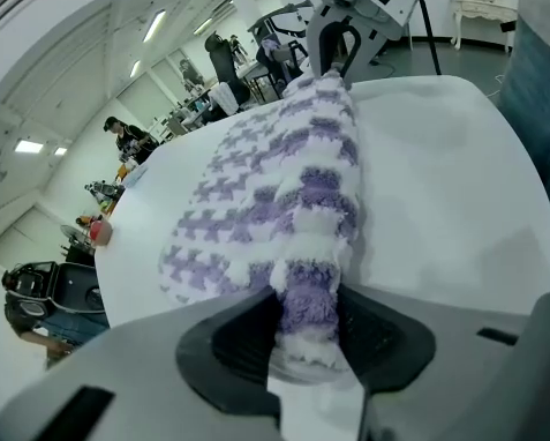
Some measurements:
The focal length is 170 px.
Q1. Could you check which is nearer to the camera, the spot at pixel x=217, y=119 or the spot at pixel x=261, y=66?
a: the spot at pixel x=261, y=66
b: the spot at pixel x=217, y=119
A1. b

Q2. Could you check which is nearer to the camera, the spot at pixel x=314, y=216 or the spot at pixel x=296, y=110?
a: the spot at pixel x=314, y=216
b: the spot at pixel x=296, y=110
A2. a

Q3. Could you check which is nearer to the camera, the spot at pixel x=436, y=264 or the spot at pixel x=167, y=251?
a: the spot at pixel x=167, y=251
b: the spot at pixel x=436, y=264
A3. b

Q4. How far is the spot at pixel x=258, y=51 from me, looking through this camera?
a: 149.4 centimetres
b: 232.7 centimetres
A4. a

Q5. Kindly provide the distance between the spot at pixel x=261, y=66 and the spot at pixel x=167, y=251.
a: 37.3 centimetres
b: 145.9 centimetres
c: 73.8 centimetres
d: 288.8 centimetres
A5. d

